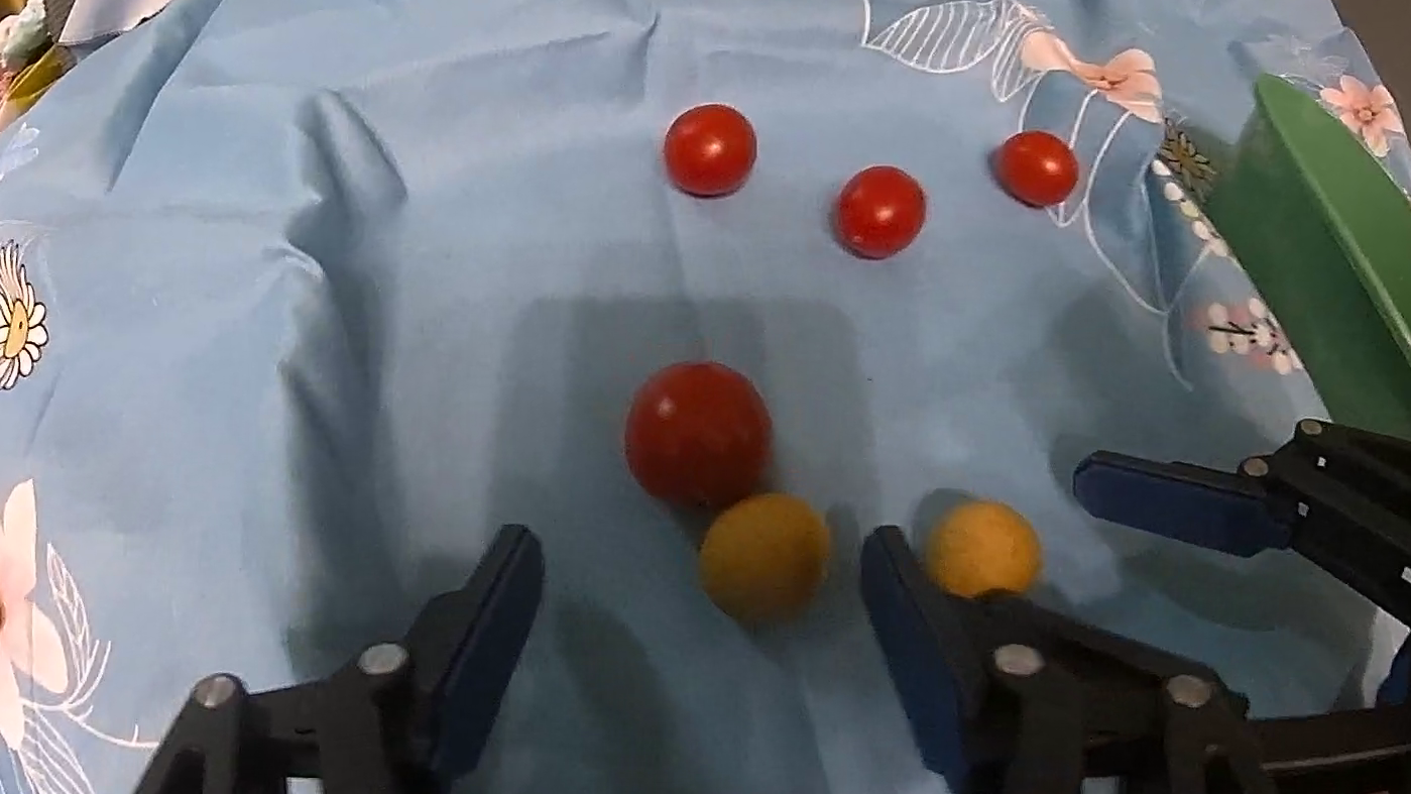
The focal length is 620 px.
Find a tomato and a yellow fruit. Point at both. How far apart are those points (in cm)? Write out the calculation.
Tomato: at (696, 424), depth: about 11.9 cm
Yellow fruit: at (762, 556), depth: about 11.0 cm
Difference across the image: about 2.7 cm
Depth difference = 11.9 - 11.0 = 0.9 cm
Distance = sqrt(difference across the image^2 + depth difference^2) = sqrt(2.7^2 + 0.9^2) = 2.8 cm
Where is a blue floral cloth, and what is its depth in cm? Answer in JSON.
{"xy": [320, 287], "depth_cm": 11.9}
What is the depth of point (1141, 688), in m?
0.072
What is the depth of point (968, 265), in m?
0.179
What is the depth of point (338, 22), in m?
0.208
